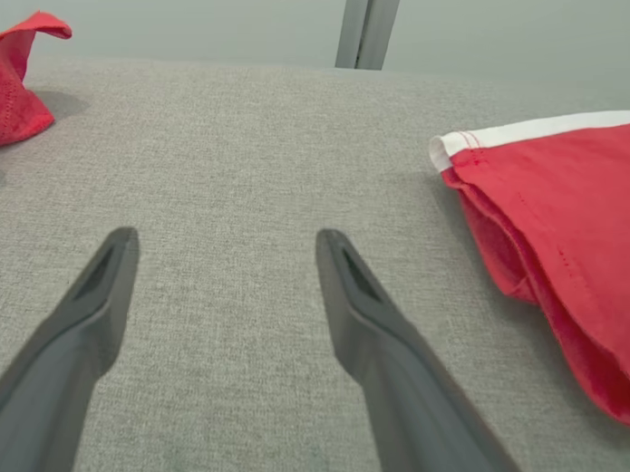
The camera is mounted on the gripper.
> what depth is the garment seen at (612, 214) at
8.6 inches
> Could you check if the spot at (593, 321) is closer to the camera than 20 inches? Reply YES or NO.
YES
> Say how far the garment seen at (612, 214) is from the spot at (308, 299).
5.3 inches
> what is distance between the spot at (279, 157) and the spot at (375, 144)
2.6 inches
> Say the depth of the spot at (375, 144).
11.9 inches
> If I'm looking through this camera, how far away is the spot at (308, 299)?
8.0 inches
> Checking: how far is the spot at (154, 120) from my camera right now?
11.5 inches
